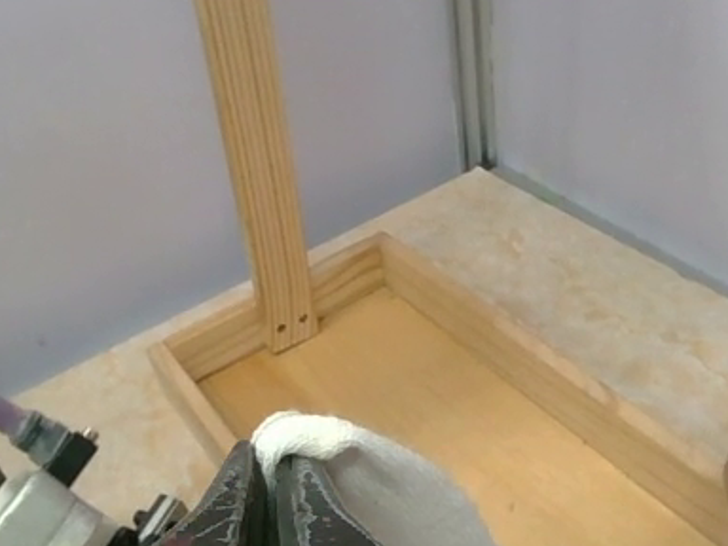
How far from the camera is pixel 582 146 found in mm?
815

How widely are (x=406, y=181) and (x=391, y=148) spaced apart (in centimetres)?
4.9

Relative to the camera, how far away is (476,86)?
0.897m

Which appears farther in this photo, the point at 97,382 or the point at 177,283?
the point at 177,283

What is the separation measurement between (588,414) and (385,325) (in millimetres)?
207

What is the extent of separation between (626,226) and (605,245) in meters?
0.042

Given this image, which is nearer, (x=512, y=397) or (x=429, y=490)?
(x=429, y=490)

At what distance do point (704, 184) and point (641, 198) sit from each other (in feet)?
0.242

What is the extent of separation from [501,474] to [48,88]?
1.567 feet

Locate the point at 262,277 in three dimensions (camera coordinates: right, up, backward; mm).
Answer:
(-82, -4, -657)

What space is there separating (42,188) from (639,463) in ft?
1.751

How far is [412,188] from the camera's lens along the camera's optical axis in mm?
948

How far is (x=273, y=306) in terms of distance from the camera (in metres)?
0.676

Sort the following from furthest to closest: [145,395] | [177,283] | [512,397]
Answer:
[177,283]
[145,395]
[512,397]

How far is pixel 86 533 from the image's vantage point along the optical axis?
21.8 centimetres

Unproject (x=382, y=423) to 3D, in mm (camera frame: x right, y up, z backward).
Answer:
(13, -115, -620)

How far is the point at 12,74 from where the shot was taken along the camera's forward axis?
66.0cm

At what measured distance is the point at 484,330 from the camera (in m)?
0.644

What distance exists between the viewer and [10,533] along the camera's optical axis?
20.2 cm

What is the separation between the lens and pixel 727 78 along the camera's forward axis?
653mm

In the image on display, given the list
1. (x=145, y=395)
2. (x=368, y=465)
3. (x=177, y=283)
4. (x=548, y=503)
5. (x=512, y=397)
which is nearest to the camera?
(x=368, y=465)

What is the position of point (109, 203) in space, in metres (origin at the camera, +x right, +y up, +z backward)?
(-0.238, 0.064, -0.754)

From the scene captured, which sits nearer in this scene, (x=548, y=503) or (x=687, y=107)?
(x=548, y=503)
